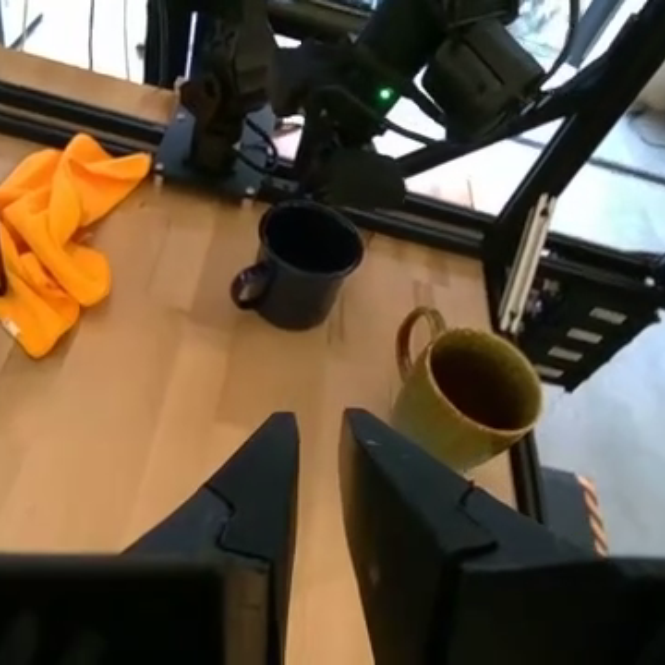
Where is the brown mug left-right relative to the gripper fingers, and how far? Round it.
Approximately 13 centimetres right.
Ignoring left-right and up-down, how far ahead of the fingers along the gripper's axis is the brown mug? Round it.
31 centimetres along the approach axis.
